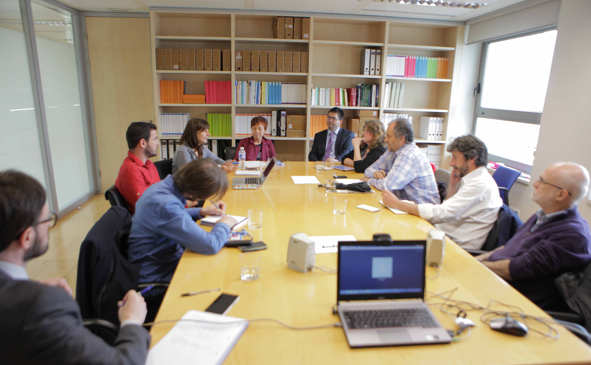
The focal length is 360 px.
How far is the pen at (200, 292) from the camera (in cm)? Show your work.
Edges: (180, 295), (220, 288)
Physical span across the line of sight ≈ 15.6 cm
Span in the image = √((220 − 180)² + (295 − 288)²) = 41 px
Distance = focal length × physical span ÷ span in the image = 360 × 15.6 ÷ 41 = 137.0 cm
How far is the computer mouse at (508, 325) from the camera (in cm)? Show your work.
Edges: (490, 320), (528, 330)
Physical span across the line of sight ≈ 12.9 cm
Span in the image = √((528 − 490)² + (330 − 320)²) = 39 px
Distance = focal length × physical span ÷ span in the image = 360 × 12.9 ÷ 39 = 119.1 cm
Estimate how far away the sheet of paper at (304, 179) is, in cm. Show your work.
Edges: (292, 179), (317, 179)
Physical span across the line of sight ≈ 23.9 cm
Span in the image = 317 − 292 = 25 px
Distance = focal length × physical span ÷ span in the image = 360 × 23.9 ÷ 25 = 344.2 cm
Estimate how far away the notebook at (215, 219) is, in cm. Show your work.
Edges: (201, 218), (245, 223)
Physical span across the line of sight ≈ 26.9 cm
Span in the image = √((245 − 201)² + (223 − 218)²) = 44 px
Distance = focal length × physical span ÷ span in the image = 360 × 26.9 ÷ 44 = 220.1 cm
